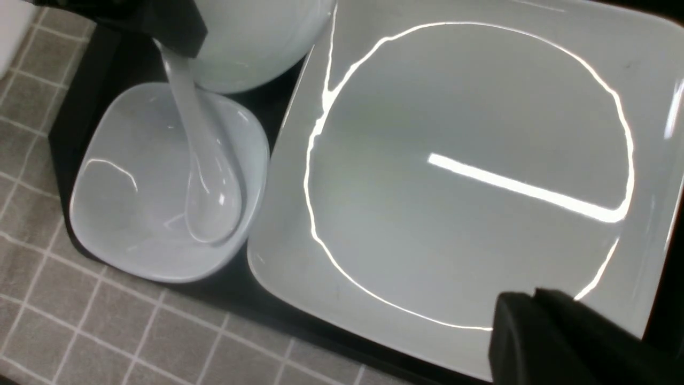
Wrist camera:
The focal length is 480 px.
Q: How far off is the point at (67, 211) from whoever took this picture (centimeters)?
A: Close to 33.8 cm.
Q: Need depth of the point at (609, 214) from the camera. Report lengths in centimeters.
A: Looks like 30.2 cm.
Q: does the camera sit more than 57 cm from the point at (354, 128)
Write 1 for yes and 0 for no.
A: 0
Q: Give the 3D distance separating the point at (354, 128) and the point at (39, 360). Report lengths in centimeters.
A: The distance is about 27.4 cm.
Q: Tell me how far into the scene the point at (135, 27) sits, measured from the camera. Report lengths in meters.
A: It's roughly 0.219 m from the lens.
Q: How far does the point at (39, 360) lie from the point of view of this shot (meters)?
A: Roughly 0.341 m from the viewpoint.
